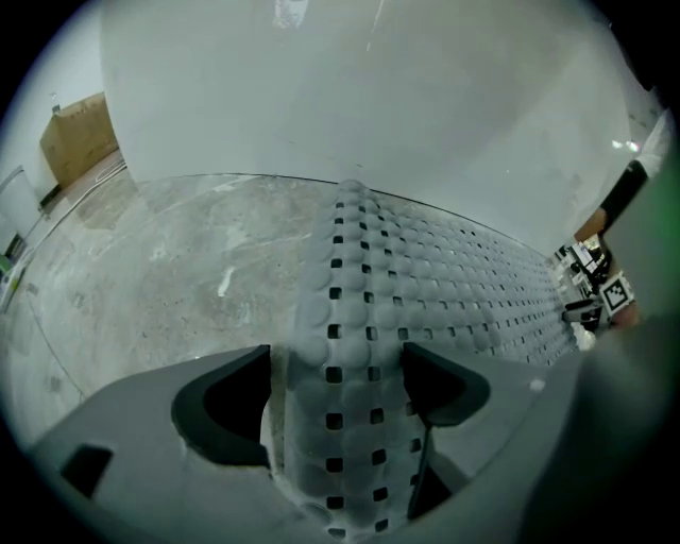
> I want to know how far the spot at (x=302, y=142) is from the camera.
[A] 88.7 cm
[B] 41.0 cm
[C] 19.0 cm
C
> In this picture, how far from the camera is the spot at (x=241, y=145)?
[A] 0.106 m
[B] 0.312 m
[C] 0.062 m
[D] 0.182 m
D
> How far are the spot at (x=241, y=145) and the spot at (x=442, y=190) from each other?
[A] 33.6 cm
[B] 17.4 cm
A
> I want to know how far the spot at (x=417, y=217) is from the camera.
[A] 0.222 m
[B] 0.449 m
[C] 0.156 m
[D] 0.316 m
A
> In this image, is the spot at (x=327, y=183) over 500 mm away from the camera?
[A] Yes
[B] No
B
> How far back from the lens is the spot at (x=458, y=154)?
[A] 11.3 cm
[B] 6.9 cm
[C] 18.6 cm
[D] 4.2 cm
C
